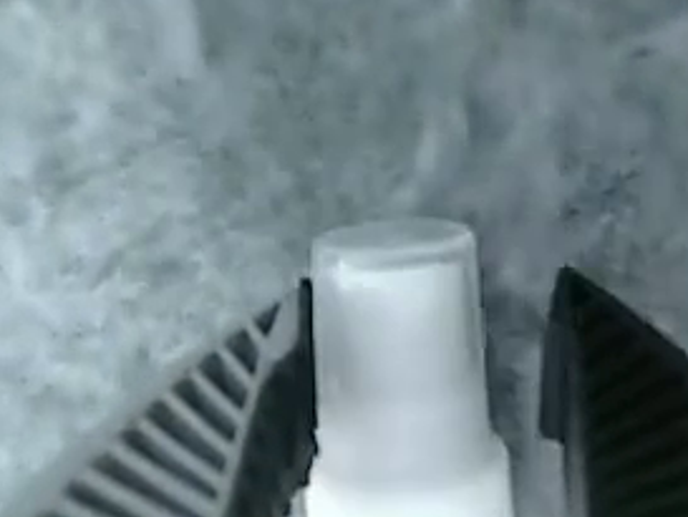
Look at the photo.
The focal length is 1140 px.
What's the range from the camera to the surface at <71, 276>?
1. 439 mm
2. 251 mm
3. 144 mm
3

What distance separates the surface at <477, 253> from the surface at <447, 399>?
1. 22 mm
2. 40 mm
1

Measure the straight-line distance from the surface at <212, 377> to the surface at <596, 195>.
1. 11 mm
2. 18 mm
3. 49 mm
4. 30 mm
3

